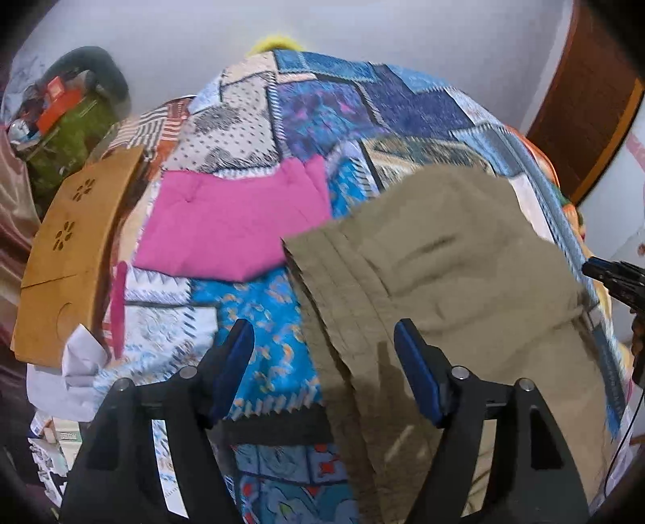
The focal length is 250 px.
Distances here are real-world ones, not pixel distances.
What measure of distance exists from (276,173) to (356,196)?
13.8 centimetres

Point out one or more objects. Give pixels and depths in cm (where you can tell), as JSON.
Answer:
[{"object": "folded pink garment", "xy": [234, 226], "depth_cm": 28.9}, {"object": "wooden board", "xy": [68, 258]}, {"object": "patchwork bedspread", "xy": [330, 104], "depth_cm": 41.9}]

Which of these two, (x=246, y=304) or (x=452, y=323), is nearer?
(x=452, y=323)

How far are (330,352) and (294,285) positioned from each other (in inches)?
3.22

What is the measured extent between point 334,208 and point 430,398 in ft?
0.72

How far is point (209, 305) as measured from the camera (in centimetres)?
25.2

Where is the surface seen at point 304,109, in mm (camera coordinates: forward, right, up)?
(420, -40, 293)

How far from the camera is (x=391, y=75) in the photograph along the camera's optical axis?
0.49 meters

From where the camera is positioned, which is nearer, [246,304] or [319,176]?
[246,304]

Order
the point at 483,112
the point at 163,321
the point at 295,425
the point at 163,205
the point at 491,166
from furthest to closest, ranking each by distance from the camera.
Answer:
the point at 483,112 > the point at 491,166 > the point at 163,205 > the point at 163,321 > the point at 295,425

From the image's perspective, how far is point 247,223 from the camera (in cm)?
29.3

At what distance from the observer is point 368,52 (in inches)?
39.99

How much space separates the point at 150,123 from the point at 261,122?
1.586 feet

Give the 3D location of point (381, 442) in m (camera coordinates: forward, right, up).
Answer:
(0.105, 0.031, -0.099)

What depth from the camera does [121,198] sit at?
0.35 metres

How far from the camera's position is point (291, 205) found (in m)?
0.28

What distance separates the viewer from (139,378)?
165 millimetres

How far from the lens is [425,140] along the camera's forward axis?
327 mm
